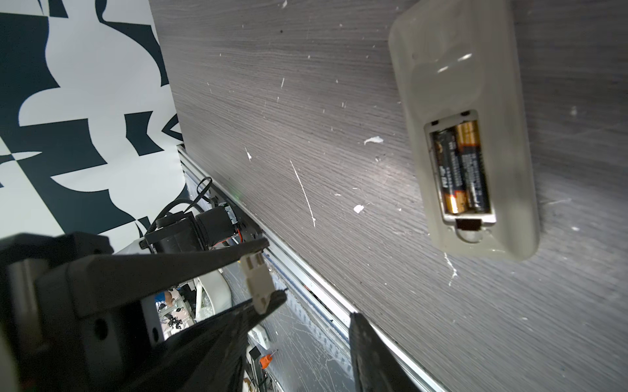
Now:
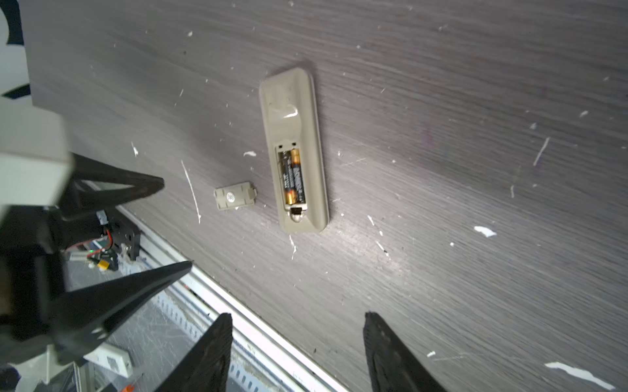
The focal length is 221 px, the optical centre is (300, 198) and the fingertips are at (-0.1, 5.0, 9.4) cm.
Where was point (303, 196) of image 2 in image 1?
[485, 200]
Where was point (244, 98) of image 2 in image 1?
[362, 62]
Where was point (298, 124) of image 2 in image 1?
[476, 74]
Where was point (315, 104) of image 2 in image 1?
[513, 24]
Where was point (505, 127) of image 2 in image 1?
out of view
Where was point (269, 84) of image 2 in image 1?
[410, 21]
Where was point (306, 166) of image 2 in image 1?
[493, 148]
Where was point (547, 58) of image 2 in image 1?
out of view
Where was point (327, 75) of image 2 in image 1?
out of view
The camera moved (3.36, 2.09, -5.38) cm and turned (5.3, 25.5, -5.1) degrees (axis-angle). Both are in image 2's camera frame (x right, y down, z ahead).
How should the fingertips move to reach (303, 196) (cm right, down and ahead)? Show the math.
In image 1: (485, 200)
Lens distortion: small
With the camera's turn undone = (485, 200) rotated by (-5.3, -25.5, 5.1) degrees = (356, 228)
Shift in x = 356 − 303 = 53 px
Pixels from centre = 356 − 300 = 56 px
Depth = (focal length × move right − pixels from centre × move ahead) / shift = (221 × 3.36 − 56 × (-5.38)) / 53 = (742.56 − (-301.28)) / 53 = 1043.84 / 53 = 19.7 cm
Right of the camera = (x − centre x) × depth / focal length = (303 − 300) × 19.7 / 221 = 0.3 cm
Down from the camera = (y − centre y) × depth / focal length = (196 − 198) × 19.7 / 221 = -0.2 cm
From the fingertips = (right, down, depth) − fingertips = (0.3, -0.2, 19.7) − (-0.1, 5.0, 9.4) = (0.4, -5.2, 10.3) cm
Is that point where the fingertips would close? no
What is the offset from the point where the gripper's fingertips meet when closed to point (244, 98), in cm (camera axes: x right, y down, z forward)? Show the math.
In image 1: (362, 62)
Lens distortion: small
With the camera's turn undone = (362, 62) rotated by (-5.3, -25.5, 5.1) degrees = (271, 94)
Shift in x = 271 − 244 = 27 px
Pixels from centre = 271 − 300 = -29 px
Depth = (focal length × move right − pixels from centre × move ahead) / shift = (221 × 3.36 − (-29) × (-5.38)) / 27 = (742.56 − 156.02) / 27 = 586.54 / 27 = 21.7 cm
Right of the camera ≈ -5.5 cm
Down from the camera ≈ -9.2 cm
From the fingertips = (right, down, depth) − fingertips = (-5.5, -9.2, 21.7) − (-0.1, 5.0, 9.4) = (-5.4, -14.2, 12.3) cm
Is that point where the fingertips would close? no
